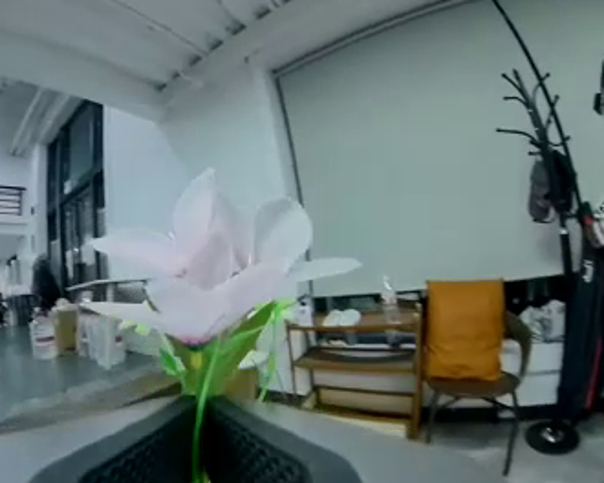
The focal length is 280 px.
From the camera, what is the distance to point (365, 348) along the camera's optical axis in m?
1.674

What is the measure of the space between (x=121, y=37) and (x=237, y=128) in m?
1.184

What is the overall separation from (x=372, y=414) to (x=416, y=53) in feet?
7.401

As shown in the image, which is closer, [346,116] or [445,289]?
[445,289]

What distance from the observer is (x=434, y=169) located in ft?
5.627

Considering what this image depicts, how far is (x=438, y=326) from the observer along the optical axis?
53.38 inches

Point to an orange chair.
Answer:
(463, 332)

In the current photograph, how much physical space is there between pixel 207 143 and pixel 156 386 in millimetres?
2003

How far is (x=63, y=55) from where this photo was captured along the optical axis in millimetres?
1359

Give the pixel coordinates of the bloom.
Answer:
(224, 258)

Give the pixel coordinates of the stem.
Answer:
(196, 472)

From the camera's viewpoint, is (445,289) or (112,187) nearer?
(445,289)

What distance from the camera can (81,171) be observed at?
3.643 m

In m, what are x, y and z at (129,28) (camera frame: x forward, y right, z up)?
(1.500, -1.129, 1.653)

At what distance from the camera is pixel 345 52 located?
1942 mm

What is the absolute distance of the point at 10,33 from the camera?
0.943 metres

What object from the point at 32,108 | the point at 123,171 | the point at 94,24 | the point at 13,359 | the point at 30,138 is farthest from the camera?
the point at 30,138

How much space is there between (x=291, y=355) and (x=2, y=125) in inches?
293.91

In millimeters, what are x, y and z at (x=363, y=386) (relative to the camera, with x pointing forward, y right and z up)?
(1635, 415, -867)

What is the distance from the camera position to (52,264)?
4.076 meters
